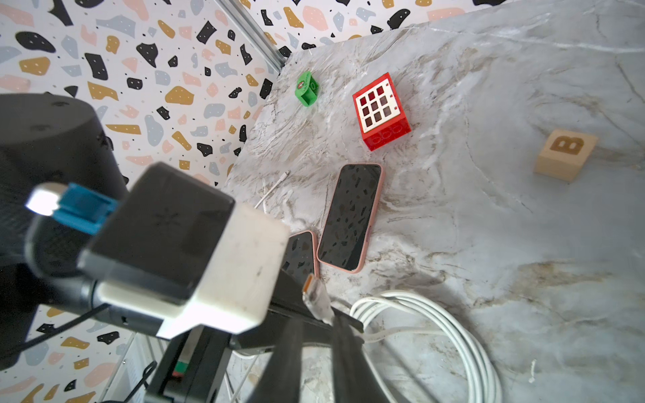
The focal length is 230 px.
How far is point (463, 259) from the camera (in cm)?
23.7
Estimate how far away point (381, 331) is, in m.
0.257
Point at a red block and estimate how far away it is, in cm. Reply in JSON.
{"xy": [384, 123], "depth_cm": 32.0}
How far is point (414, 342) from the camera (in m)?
0.236
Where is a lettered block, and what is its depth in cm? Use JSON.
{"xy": [567, 148], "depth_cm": 19.8}
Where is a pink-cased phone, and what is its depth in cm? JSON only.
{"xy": [381, 177], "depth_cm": 31.8}
